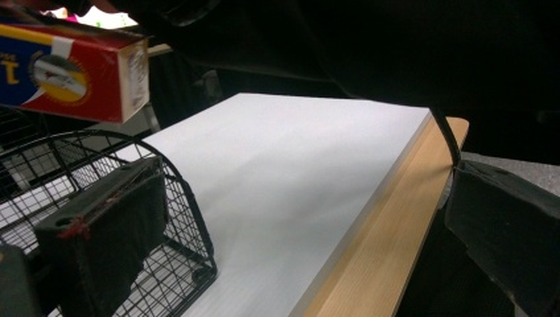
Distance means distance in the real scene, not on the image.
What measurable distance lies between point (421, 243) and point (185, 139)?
46.1 cm

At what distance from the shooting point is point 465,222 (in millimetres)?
81

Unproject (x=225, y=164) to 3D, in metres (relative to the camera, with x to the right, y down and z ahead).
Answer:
(-0.087, 0.009, 0.455)

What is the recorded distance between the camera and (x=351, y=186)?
0.352 metres

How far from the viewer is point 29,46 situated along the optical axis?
0.167 m

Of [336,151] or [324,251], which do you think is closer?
[324,251]

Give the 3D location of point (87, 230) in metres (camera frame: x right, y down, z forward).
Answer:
(-0.038, 0.014, 0.056)

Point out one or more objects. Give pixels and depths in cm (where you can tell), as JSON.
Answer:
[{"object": "box", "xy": [73, 73], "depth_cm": 17.4}, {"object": "basket", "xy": [192, 223]}]

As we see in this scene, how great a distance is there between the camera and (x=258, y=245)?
28.9cm

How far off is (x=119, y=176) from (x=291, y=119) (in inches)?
20.48

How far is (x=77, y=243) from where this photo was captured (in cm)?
5.4

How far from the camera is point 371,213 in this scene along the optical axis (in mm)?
329

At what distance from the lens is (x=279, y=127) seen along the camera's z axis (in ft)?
1.832

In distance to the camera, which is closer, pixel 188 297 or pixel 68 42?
pixel 68 42

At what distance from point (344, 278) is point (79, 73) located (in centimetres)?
25.6

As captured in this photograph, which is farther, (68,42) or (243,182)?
(243,182)

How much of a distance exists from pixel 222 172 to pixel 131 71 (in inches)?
10.22

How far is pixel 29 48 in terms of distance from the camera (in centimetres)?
16.7
